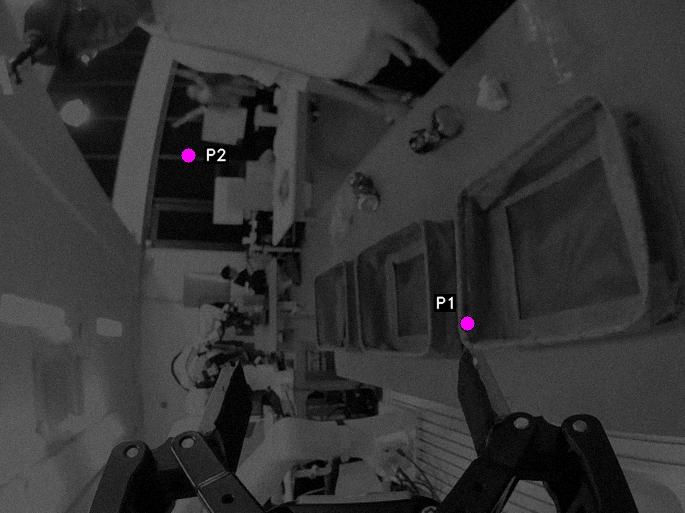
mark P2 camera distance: 221.4 inches
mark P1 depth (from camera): 19.3 inches
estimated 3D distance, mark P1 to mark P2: 235.2 inches
